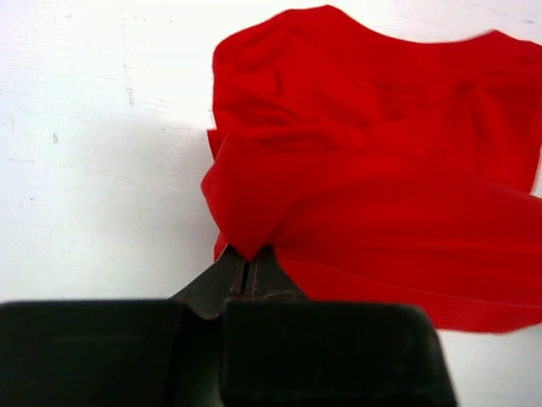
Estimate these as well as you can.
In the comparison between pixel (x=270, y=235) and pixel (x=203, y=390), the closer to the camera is pixel (x=203, y=390).
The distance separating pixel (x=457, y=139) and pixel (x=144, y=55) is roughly 24.2 centimetres.
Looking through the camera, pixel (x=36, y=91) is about 23.5 centimetres away.
